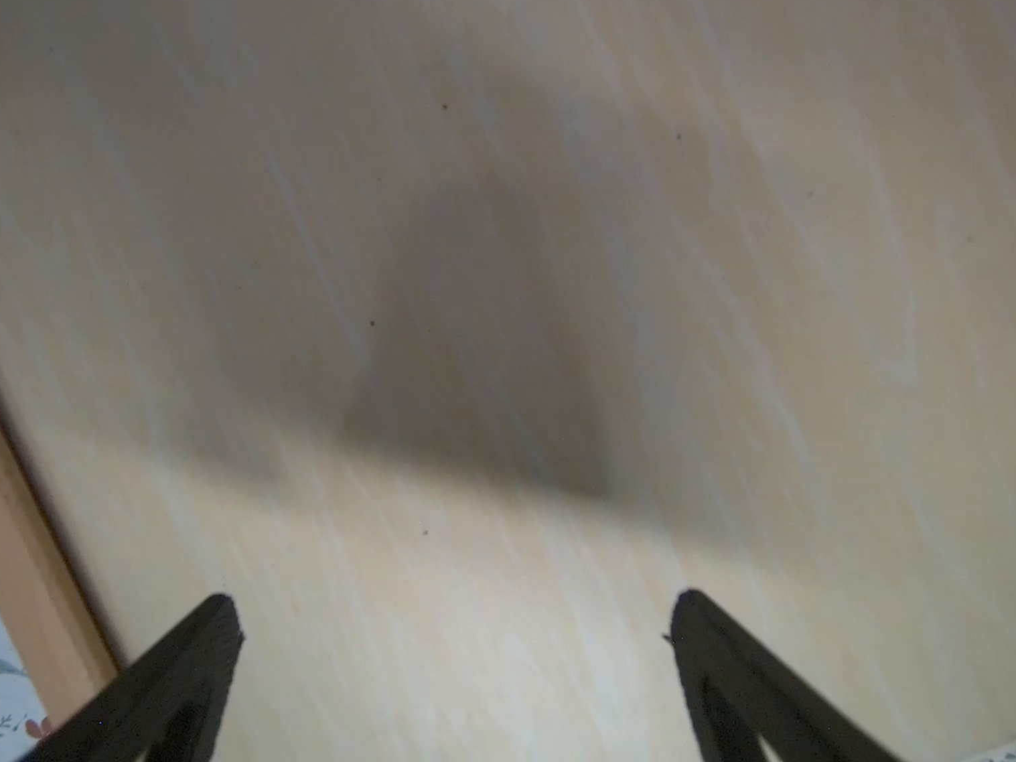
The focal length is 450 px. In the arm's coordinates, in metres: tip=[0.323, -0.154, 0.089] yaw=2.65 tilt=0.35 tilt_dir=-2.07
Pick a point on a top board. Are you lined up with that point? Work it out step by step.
Top board: at (505, 167)
Going straight down, the gripper lands at: (451, 541)
Offset right in the image ≈ 0.015 m
Offset up in the image ≈ 0.093 m
Image right, in the arm's axes = (cos(yaw), sin(yaw)) = (cos(2.65), sin(2.65)) = (-0.882, 0.472)
Image up, in the arm's axes = (-sin(yaw), cos(yaw)) = (-0.472, -0.882)
Move = offset right × image right + offset up × image up = 0.015 × (-0.882, 0.472) + 0.093 × (-0.472, -0.882) = (-0.057, -0.075) m
New position = tip + move = (0.323, -0.154) + (-0.057, -0.075) = (0.266, -0.229) m
Distance to move = √((-0.057)² + (-0.075)²) = 0.094 m
Lined up (within 0.02 m)? 0.094 ≥ 0.02, so no
